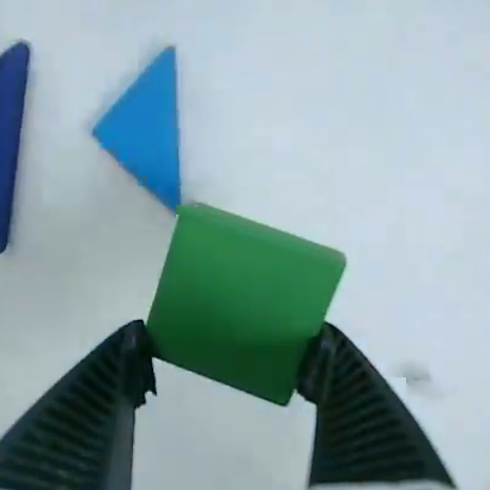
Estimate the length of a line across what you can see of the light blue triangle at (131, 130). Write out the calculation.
Physical size ~ 2.5 cm
Endpoints: (92, 131), (177, 129)
Size in pixels = sqrt((177 - 92)**2 + (131 - 129)**2) = 85 px
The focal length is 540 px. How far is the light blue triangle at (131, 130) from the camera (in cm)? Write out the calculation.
Depth = focal length * physical size / size in pixels = 540 * 2.5 / 85 = 15.9 cm
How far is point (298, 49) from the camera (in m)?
0.149
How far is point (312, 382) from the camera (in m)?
0.115
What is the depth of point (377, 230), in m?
0.170
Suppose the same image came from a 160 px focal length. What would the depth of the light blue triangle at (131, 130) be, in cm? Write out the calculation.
Depth = focal length * physical size / size in pixels = 160 * 2.5 / 85 = 4.7 cm
